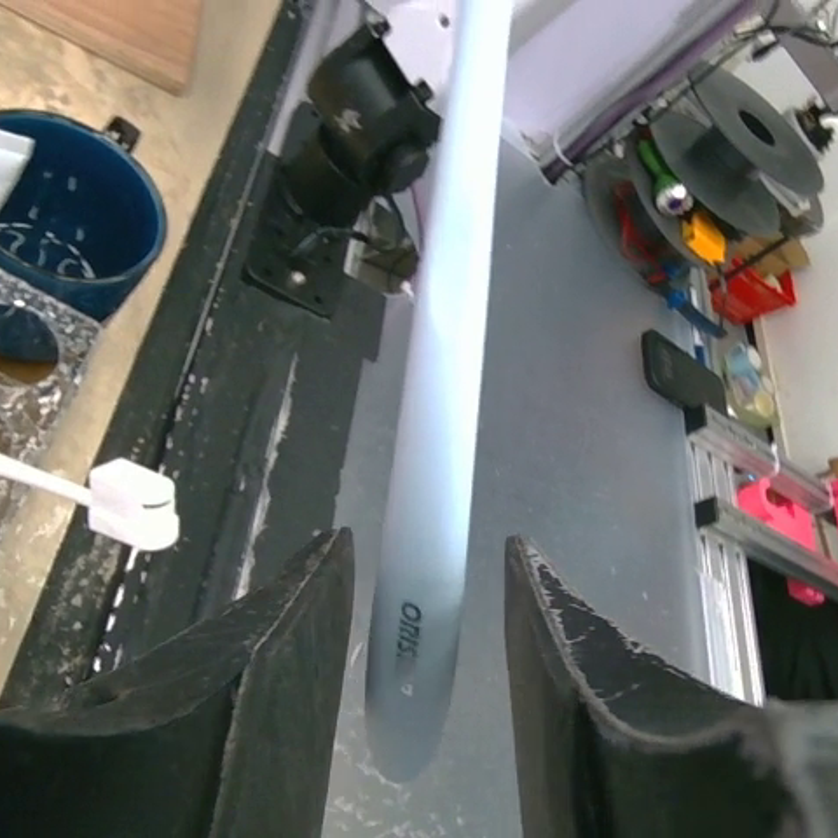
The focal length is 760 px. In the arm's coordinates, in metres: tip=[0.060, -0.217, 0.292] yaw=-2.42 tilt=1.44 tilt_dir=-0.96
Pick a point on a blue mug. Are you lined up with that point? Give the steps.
Blue mug: at (77, 231)
Spot straight below the gripper: (50, 738)
Offset right in the image ≈ -0.065 m (as if seen from straight overhead; perspective puts the point's pixel right of the landing spot)
Offset up in the image ≈ 0.229 m
Image right, in the arm's axes = (cos(yaw), sin(yaw)) = (cos(-2.42), sin(-2.42)) = (-0.751, -0.661)
Image up, in the arm's axes = (-sin(yaw), cos(yaw)) = (0.661, -0.751)
Move = offset right × image right + offset up × image up = -0.065 × (-0.751, -0.661) + 0.229 × (0.661, -0.751) = (0.200, -0.129) m
New position = tip + move = (0.060, -0.217) + (0.200, -0.129) = (0.260, -0.346) m
Distance to move = √(0.200² + (-0.129)²) = 0.238 m
Lined up (within 0.02 m)? 0.238 ≥ 0.02, so no
